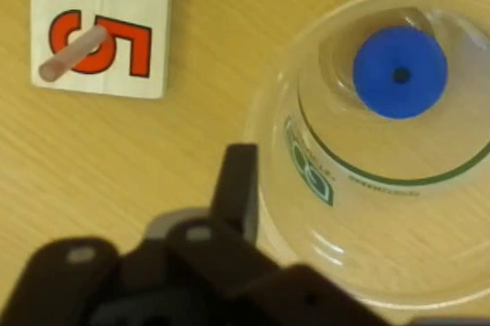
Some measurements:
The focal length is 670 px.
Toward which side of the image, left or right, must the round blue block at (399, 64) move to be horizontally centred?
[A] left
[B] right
A
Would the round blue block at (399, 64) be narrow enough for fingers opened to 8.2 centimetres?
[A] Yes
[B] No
A
